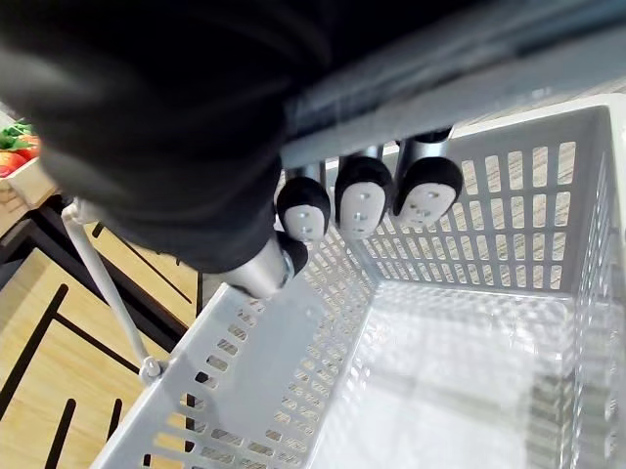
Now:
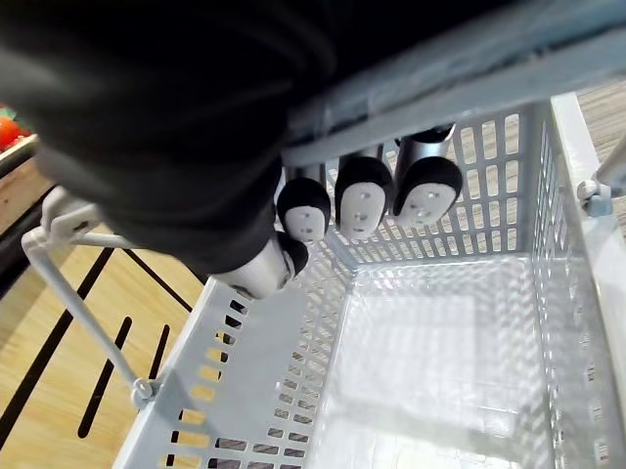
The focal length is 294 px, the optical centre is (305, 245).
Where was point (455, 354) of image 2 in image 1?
[414, 384]
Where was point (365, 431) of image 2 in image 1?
out of view
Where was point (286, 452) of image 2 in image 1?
out of view
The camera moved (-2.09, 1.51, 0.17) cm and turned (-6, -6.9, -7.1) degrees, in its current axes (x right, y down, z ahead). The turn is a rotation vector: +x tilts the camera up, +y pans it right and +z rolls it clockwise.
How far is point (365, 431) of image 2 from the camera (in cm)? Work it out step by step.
Same point in image 1: out of view, so can't triangulate
Depth by eye ~ 30.1 cm
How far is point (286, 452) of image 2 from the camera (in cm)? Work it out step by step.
Same point in image 1: out of view, so can't triangulate
Depth by eye ~ 27.9 cm
